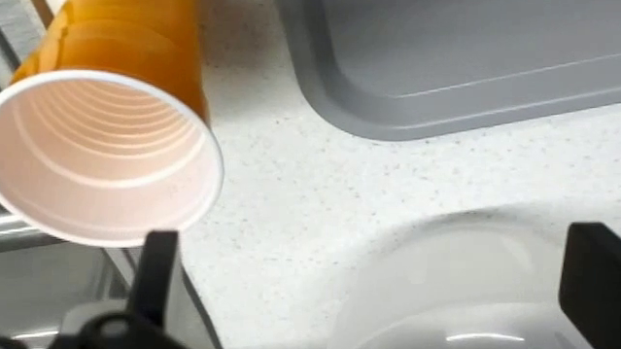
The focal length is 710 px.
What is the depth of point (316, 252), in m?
0.488
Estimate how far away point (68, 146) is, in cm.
30.8
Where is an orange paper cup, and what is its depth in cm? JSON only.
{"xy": [96, 147], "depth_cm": 31.6}
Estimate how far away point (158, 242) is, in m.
0.146
